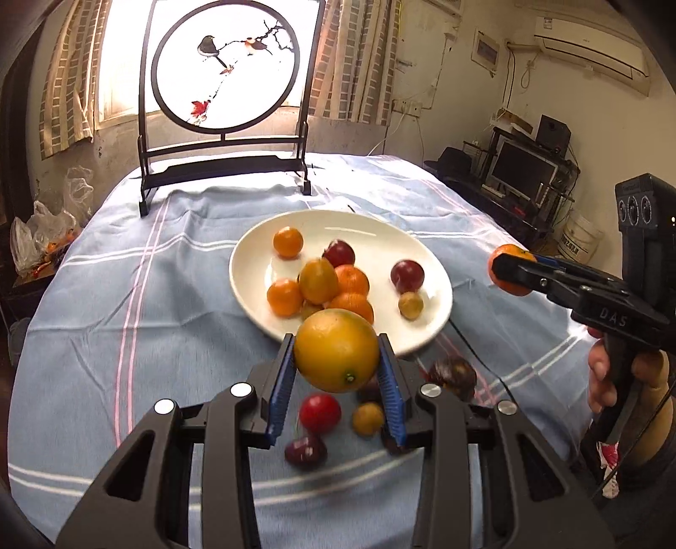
Camera-to-point [197, 377] range, in millimeters?
191 millimeters
Please identify which of point [363, 424] and point [237, 69] is nearest the camera.
point [363, 424]
How far back from the lens is point [341, 264], in millimeters?
298 millimeters
Find the distance between point [363, 424] and point [418, 66]. (Unit: millimeters)
1591 millimeters
Depth ordering question: point [321, 236] in front of point [418, 66] relative to the camera? Yes or no?
yes
For this image, determine the depth of point [495, 135]. (Unit: millimeters)
1282 millimeters
How much is the distance from point [495, 135] to point [341, 264], in millimeters?
1705 millimeters
